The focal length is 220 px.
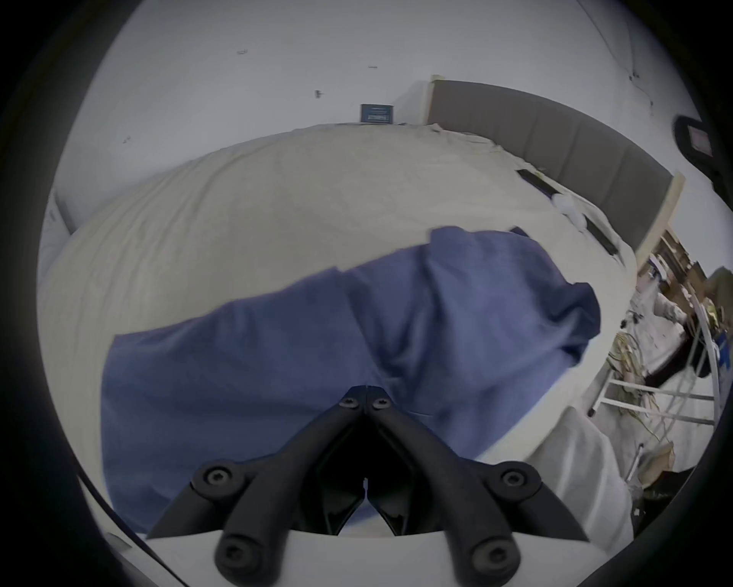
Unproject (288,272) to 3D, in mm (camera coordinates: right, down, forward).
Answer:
(-70, -20, 184)

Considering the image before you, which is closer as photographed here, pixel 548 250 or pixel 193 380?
pixel 193 380

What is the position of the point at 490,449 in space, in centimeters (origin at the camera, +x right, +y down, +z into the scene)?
(8.5, 10.7, 10.8)

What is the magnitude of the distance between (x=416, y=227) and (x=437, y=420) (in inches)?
7.81

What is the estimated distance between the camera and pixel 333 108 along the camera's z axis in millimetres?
786

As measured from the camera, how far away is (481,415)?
11.5 cm

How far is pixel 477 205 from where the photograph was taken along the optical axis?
29.7cm

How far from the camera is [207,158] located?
0.522m

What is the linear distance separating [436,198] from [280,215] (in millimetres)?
221

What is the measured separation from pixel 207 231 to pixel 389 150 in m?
0.437

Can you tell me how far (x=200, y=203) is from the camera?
26.6 centimetres

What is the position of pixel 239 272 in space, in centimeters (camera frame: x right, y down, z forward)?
(-12.0, -2.1, 18.0)

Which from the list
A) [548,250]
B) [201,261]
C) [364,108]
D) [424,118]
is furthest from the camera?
[424,118]

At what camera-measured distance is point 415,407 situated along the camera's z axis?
0.123 meters

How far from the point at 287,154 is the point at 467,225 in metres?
0.426

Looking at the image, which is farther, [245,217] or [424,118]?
[424,118]

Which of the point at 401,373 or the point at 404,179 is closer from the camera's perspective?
the point at 401,373

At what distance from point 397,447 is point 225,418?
0.111m

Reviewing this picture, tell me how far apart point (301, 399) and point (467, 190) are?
393 mm

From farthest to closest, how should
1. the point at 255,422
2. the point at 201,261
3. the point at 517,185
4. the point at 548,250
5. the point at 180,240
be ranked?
the point at 517,185 → the point at 548,250 → the point at 180,240 → the point at 201,261 → the point at 255,422

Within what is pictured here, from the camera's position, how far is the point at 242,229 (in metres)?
0.220

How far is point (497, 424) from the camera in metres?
0.113

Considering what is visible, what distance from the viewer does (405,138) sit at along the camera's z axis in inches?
22.75
